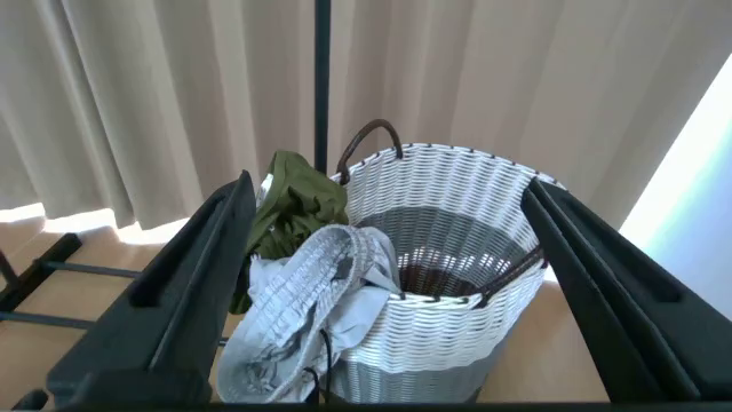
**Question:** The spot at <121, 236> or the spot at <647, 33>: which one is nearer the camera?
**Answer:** The spot at <647, 33>.

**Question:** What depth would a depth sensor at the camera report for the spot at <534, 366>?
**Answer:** Approximately 80.9 centimeters.

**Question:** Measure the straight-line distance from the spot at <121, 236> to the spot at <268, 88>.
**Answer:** Approximately 57.4 centimeters.

